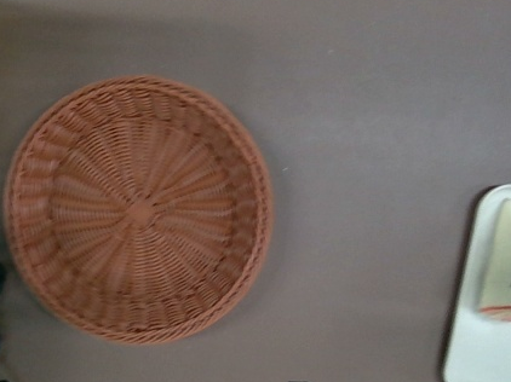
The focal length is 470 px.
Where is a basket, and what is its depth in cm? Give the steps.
Position in the image: (139, 202)
Edges: (138, 76), (138, 343)
Size in the image = 343 − 76 = 267 px
Real size ≈ 29.0 cm
Distance from the camera = focal length × real size / size in the image = 470 × 29.0 / 267 = 51.0 cm
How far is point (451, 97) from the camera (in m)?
0.537
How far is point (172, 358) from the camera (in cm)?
59.1
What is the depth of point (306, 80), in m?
0.539
